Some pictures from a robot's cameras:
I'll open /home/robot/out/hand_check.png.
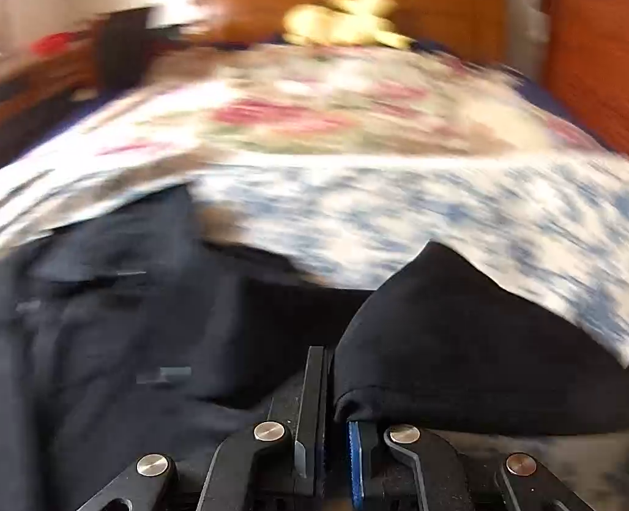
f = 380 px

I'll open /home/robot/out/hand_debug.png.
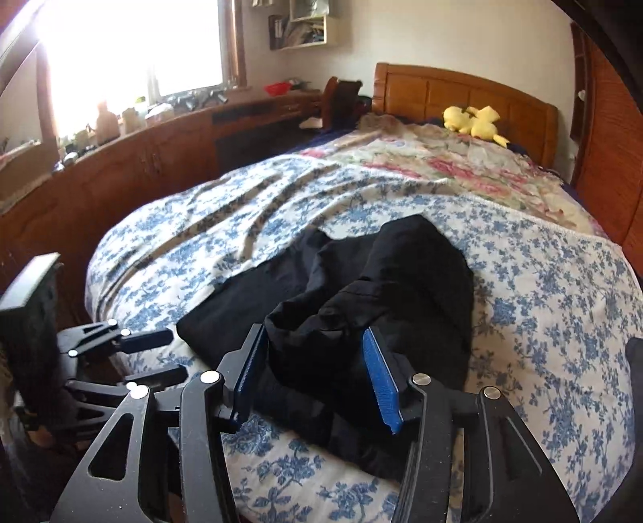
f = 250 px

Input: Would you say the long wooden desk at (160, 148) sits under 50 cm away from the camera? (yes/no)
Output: No
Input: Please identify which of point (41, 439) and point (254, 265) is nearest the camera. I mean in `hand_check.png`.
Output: In the comparison between point (41, 439) and point (254, 265), the closer to the camera is point (41, 439).
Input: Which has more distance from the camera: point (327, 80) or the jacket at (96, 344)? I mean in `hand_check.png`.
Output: Of the pair the jacket at (96, 344) and point (327, 80), the one farther out is point (327, 80).
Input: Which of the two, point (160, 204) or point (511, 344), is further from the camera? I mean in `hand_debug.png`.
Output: Depth comparison of point (160, 204) and point (511, 344): the farther is point (160, 204).
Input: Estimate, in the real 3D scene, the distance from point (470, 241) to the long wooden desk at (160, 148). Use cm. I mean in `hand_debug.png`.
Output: Measured in 3D, the distance from point (470, 241) to the long wooden desk at (160, 148) is 119.8 cm.
